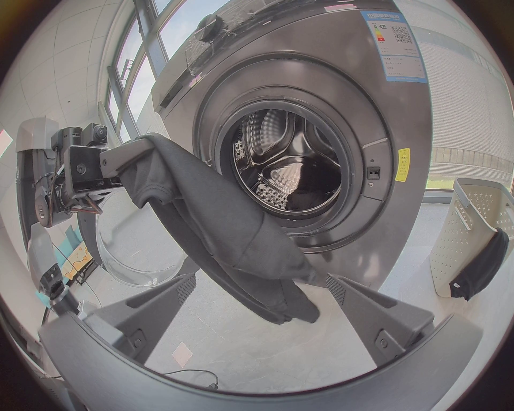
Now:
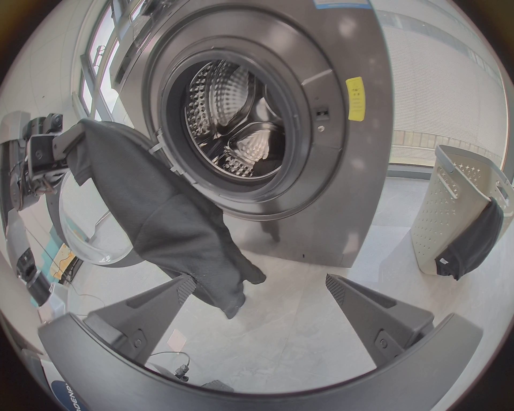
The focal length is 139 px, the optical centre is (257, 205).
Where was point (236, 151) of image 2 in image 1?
[270, 180]
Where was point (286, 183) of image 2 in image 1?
[332, 224]
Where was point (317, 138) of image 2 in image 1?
[366, 191]
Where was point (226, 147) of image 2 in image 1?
[260, 175]
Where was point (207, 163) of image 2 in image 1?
[249, 194]
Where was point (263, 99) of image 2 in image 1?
[301, 133]
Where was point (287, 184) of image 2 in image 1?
[332, 224]
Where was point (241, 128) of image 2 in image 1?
[277, 159]
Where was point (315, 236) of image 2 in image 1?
[348, 267]
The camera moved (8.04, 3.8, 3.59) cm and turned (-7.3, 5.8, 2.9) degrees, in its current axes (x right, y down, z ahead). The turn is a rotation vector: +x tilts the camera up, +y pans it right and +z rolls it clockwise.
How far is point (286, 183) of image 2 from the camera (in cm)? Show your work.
Same point in image 1: (332, 224)
Lens distortion: too large to triangulate
Depth: about 26.6 cm
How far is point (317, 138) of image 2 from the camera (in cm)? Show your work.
Same point in image 1: (366, 191)
Lens distortion: too large to triangulate
Depth: about 18.4 cm
